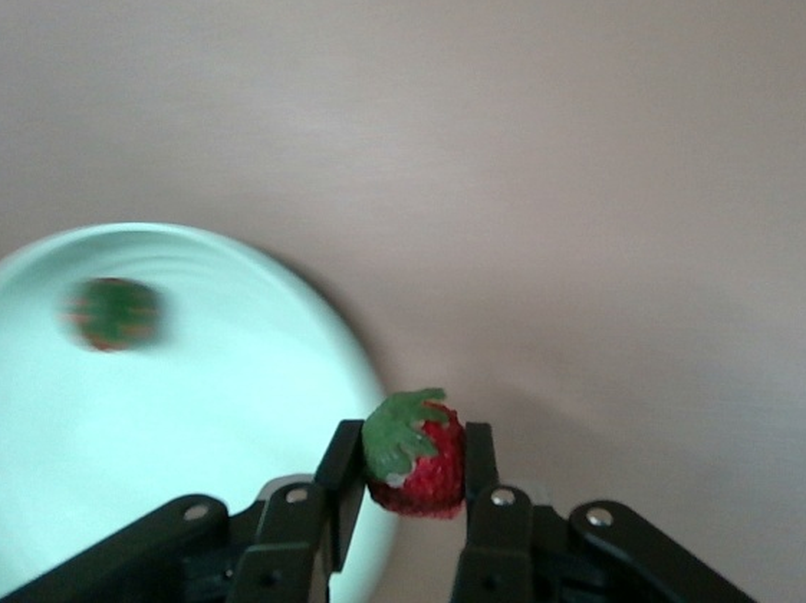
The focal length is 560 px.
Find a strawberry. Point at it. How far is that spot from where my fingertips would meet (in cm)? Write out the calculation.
Where the fingertips would meet: pixel (413, 475), depth: about 16.4 cm
Strawberry: pixel (413, 438), depth: about 13.7 cm
Ahead = object depth - fingertip depth = 13.7 - 16.4 = -2.7 cm
Right of the fingertips: about 0.2 cm
Down from the fingertips: about -1.9 cm
Distance = sqrt(ahead^2 + right^2 + down^2) = sqrt((-2.7)^2 + 0.2^2 + (-1.9)^2) = 3.3 cm
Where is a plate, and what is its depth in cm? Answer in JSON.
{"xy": [232, 402], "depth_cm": 24.3}
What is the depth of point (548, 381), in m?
0.239
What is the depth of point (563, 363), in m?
0.238
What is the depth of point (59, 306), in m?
0.239
